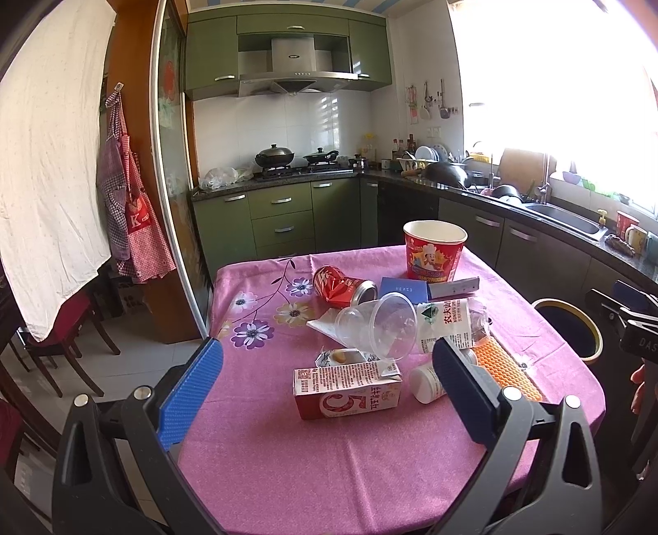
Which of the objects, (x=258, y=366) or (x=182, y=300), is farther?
(x=182, y=300)

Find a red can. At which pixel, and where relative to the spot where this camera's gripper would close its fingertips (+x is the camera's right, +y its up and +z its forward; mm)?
(344, 286), offset (28, 7, 275)

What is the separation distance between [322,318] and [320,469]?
24.6 cm

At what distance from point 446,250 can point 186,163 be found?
1.845 meters

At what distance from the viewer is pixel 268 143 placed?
200.2cm

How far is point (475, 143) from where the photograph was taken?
1.345 m

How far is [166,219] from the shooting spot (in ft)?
3.363

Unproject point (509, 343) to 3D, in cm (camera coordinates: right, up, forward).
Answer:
(29.3, -11.7, 31.4)

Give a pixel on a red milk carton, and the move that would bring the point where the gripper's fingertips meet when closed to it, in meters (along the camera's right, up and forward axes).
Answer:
(348, 391), offset (0.022, -0.087, 0.101)

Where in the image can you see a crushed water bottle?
(450,323)

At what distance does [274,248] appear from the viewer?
6.194 ft

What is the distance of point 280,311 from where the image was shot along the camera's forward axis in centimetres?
44.8

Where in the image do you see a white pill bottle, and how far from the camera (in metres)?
(426,379), 0.250 metres

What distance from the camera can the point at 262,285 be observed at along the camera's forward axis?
20.77 inches

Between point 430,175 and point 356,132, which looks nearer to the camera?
point 430,175

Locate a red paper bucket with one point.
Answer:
(434,250)

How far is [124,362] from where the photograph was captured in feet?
3.801

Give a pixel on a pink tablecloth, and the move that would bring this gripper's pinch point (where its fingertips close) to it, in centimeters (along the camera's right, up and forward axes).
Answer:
(329, 445), offset (0.3, -15.0, 9.0)

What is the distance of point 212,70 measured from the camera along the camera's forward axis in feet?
4.262

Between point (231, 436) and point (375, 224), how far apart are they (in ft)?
5.697

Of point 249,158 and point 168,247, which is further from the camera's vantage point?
point 249,158

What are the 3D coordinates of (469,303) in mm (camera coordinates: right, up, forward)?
(173, -41, 269)

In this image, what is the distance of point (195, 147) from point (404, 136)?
5.941ft
